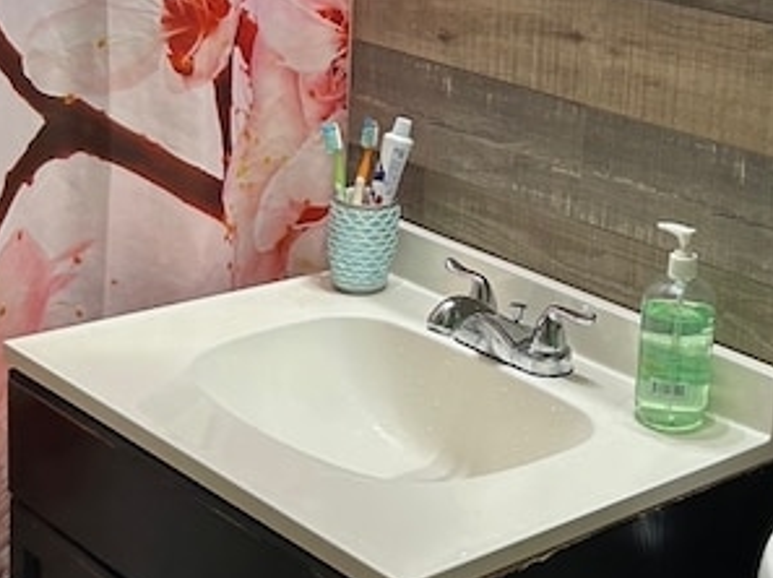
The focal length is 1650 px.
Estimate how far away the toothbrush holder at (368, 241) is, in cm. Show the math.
Edge pixels: (363, 202), (363, 296)
True size across the view ≈ 11.2 cm
Size in the image = 296 - 202 = 94 px
Distance = focal length × true size / size in the image = 1650 × 11.2 / 94 = 196.6 cm
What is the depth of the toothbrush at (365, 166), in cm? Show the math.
Edge pixels: (373, 120), (359, 203)
True size across the view ≈ 10.0 cm
Size in the image = √((373 - 359)² + (203 - 120)²) = 84 px
Distance = focal length × true size / size in the image = 1650 × 10.0 / 84 = 196.4 cm
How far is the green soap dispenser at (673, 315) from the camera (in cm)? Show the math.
Edge pixels: (684, 223), (669, 434)
True size across the view ≈ 21.1 cm
Size in the image = √((684 - 669)² + (434 - 223)²) = 212 px
Distance = focal length × true size / size in the image = 1650 × 21.1 / 212 = 164.2 cm
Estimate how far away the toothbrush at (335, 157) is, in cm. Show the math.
Edge pixels: (327, 120), (343, 195)
True size across the view ≈ 9.3 cm
Size in the image = √((343 - 327)² + (195 - 120)²) = 77 px
Distance = focal length × true size / size in the image = 1650 × 9.3 / 77 = 199.3 cm
